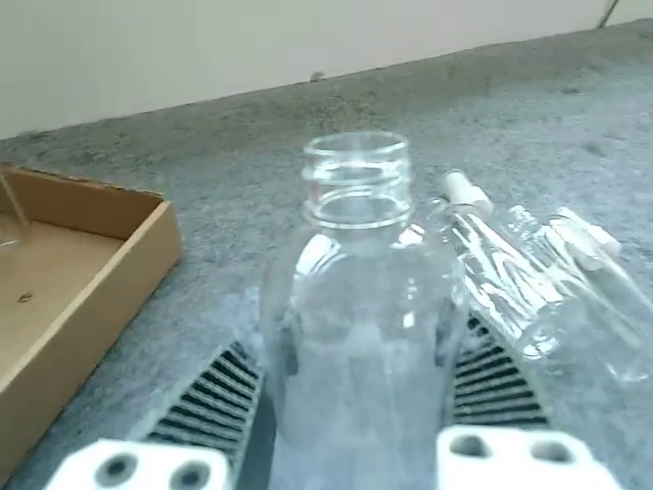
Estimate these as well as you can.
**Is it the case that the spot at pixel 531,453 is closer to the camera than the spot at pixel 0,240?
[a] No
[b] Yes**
b

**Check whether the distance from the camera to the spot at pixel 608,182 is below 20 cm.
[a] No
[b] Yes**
a

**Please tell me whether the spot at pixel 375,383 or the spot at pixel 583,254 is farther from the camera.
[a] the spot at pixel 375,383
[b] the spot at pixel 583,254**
b

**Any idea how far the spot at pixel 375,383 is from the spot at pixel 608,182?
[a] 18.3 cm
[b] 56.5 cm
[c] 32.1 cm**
c

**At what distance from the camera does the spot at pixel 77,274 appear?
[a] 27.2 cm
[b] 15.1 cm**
a

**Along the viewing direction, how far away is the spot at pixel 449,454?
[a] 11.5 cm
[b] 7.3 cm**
b

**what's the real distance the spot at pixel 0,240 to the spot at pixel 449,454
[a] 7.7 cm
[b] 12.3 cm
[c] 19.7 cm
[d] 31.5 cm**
d

